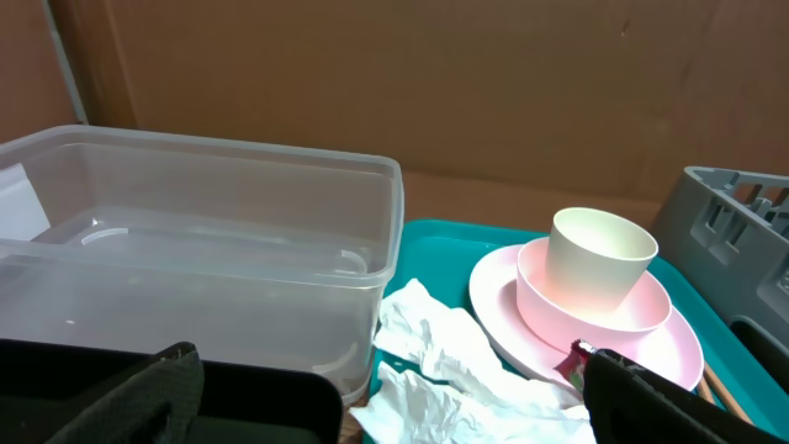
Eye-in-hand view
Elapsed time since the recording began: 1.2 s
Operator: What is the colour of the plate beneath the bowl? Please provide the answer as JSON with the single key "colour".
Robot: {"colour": "pink"}
Operator: Is the gripper going to be short of the pink plate located at (x=494, y=307) even after moving 20 in in the direction it points?
Robot: no
Operator: Align with the bowl located at (x=555, y=317): left or right?
Robot: right
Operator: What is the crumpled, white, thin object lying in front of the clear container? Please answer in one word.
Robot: Tissue
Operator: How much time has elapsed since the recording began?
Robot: The time elapsed since the recording began is 1.2 seconds.
Operator: Does the end effector have to travel left to line up with the pink plate located at (x=494, y=307)?
Robot: no
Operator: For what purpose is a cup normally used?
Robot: A cup is normally used for holding beverages for drinking.
